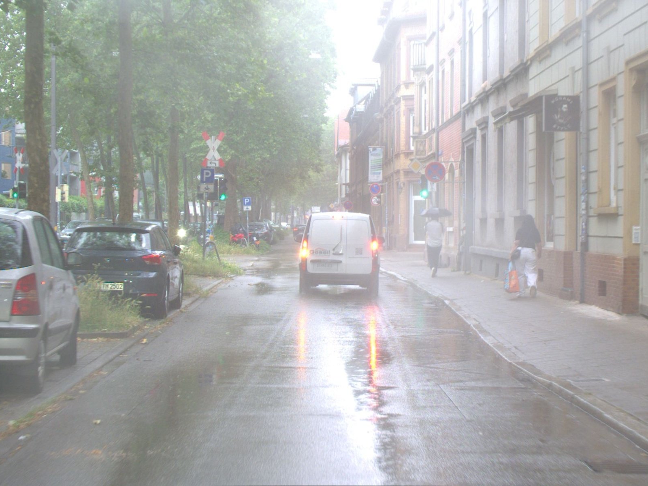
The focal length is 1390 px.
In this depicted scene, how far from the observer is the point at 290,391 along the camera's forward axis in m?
12.4

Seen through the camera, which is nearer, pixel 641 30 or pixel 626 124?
pixel 641 30

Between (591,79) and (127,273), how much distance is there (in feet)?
29.1

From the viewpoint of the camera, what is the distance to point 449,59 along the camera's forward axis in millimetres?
48713

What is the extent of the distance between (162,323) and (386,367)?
34.2ft

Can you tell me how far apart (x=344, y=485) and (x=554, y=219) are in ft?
67.9

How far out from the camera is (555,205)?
2807 centimetres

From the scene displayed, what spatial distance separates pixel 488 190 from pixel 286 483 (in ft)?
100

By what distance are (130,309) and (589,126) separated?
30.1 ft

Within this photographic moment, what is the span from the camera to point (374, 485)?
8.04 meters

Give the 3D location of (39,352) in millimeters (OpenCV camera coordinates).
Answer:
(-2319, 884, 11326)

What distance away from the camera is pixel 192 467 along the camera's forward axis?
8.49 meters

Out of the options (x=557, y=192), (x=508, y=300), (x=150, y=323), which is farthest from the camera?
(x=557, y=192)

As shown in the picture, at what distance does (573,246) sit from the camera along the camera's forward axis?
25.6 m

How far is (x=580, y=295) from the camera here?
24091 mm

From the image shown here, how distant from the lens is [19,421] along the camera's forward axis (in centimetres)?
1018

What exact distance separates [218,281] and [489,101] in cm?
967

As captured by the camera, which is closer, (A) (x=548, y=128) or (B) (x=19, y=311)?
(B) (x=19, y=311)

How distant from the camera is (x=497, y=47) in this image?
3695cm

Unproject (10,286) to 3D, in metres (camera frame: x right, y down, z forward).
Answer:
(-2.55, 0.35, 11.32)

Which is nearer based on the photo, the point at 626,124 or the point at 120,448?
the point at 120,448

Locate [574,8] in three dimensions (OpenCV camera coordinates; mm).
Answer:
(4587, -4272, 25453)

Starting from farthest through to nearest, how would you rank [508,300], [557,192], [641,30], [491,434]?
[557,192] > [508,300] > [641,30] > [491,434]
